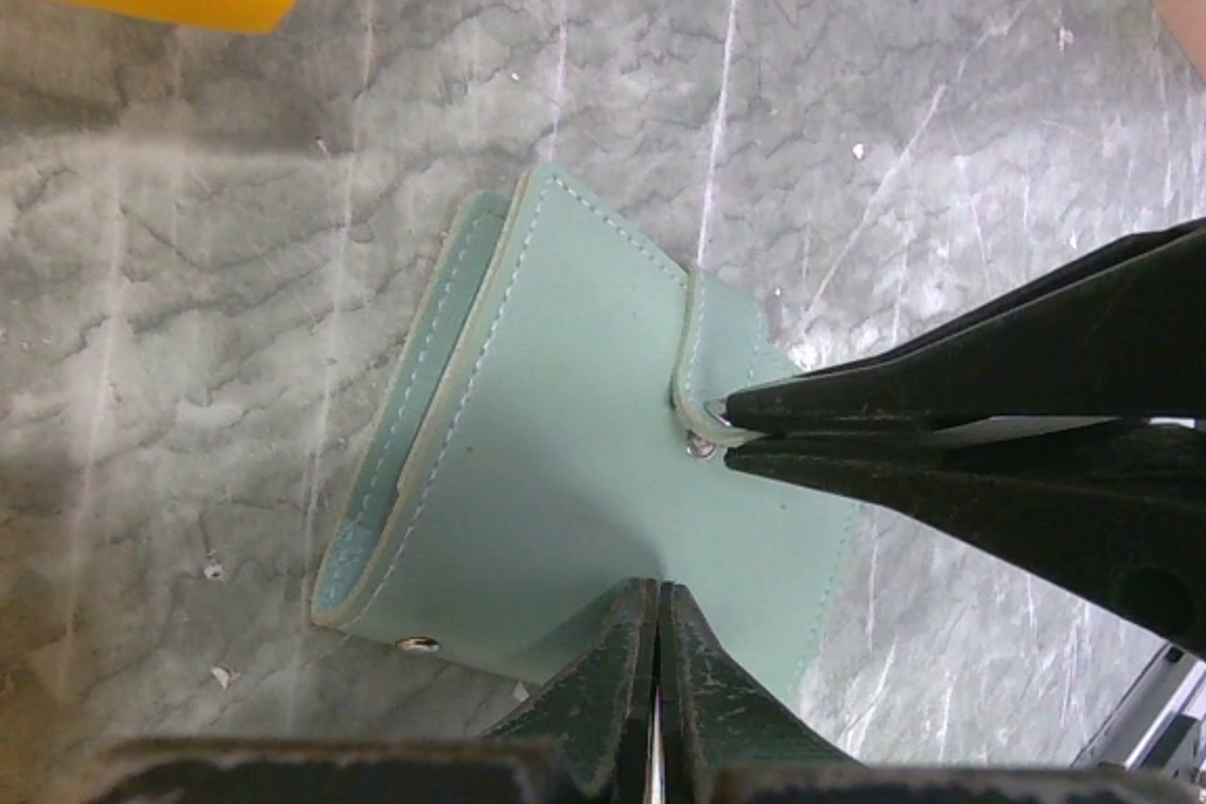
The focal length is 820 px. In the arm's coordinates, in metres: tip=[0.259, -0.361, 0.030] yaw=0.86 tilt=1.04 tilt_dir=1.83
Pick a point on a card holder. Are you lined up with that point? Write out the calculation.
Card holder: pixel (546, 412)
Going straight down, the gripper lands at: (607, 589)
Gap right in the picture ≈ -0.027 m
Gap up in the picture ≈ 0.034 m
Picture right, in the arm's axes = (cos(yaw), sin(yaw)) = (cos(0.86), sin(0.86)) = (0.652, 0.758)
Picture up, in the arm's axes = (-sin(yaw), cos(yaw)) = (-0.758, 0.652)
Move = gap right * picture right + gap up * picture up = -0.027 * (0.652, 0.758) + 0.034 * (-0.758, 0.652) = (-0.043, 0.002) m
New position = tip + move = (0.259, -0.361) + (-0.043, 0.002) = (0.216, -0.359) m
Length of the move = sqrt((-0.043)^2 + 0.002^2) = 0.043 m
Lined up (within 0.02 m)? 0.043 >= 0.02, so no
